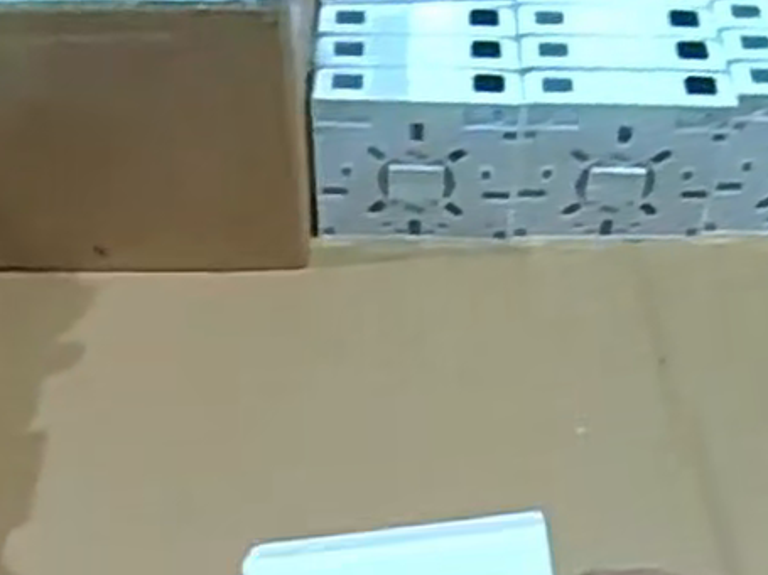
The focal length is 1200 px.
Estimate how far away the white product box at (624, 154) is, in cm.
52.0
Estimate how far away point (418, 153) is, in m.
0.51
